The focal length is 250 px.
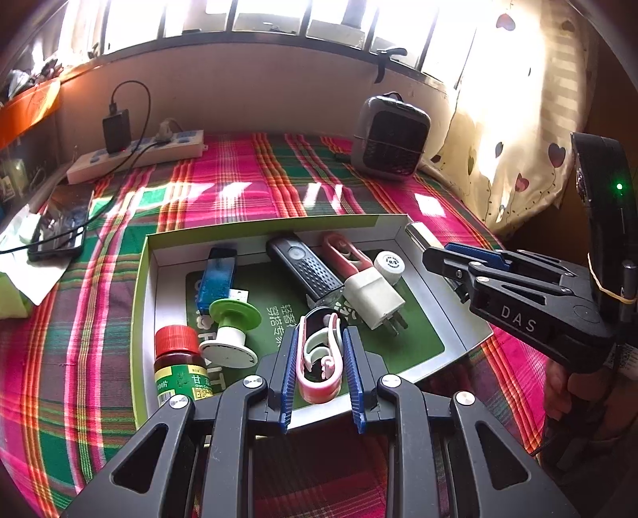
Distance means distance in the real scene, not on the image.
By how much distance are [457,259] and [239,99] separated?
1.522 ft

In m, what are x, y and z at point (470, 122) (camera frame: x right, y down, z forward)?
(0.372, -0.362, 0.433)

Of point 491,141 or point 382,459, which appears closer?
point 382,459

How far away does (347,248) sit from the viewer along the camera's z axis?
0.210 metres

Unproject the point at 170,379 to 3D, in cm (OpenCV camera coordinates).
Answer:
(-7.2, 5.3, 9.6)

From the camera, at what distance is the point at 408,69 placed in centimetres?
38.7

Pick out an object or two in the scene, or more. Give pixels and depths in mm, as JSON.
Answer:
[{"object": "box", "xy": [420, 302], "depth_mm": 208}, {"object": "pink-and-white clip", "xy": [321, 359], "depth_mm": 113}, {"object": "bottle", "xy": [182, 365], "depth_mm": 103}]

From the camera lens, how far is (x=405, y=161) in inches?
13.81

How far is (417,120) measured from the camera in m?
0.303

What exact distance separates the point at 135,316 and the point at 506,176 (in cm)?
69.3

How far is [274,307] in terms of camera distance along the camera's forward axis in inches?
6.91

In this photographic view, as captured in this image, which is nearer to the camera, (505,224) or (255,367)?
(255,367)

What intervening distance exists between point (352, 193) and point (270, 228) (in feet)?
0.533

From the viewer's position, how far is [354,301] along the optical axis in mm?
181

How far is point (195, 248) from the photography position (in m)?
0.177

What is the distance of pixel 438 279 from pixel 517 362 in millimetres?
135

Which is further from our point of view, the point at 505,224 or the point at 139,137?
the point at 505,224

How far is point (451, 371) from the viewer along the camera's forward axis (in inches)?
6.55
